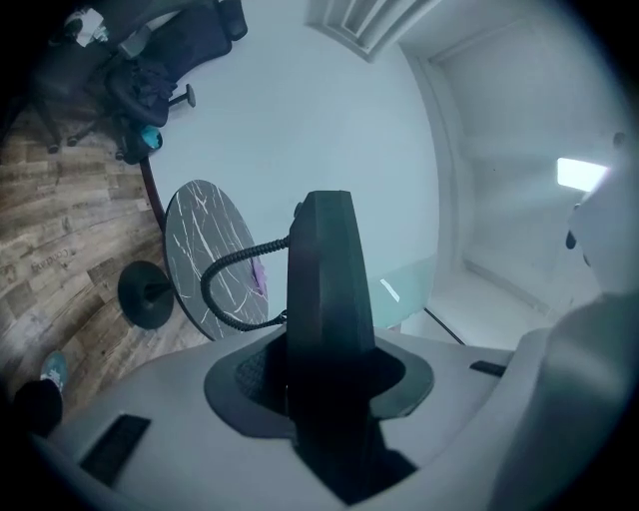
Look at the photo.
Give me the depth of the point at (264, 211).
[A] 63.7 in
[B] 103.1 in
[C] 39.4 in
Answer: C
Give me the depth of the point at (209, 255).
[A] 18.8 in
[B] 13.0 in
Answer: A
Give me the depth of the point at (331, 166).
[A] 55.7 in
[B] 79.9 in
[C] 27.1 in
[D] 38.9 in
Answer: D
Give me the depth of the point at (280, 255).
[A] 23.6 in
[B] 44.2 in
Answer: B
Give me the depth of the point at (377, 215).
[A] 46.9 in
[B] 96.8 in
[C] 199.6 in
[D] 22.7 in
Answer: A
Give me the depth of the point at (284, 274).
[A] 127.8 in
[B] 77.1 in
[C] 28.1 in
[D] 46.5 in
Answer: D
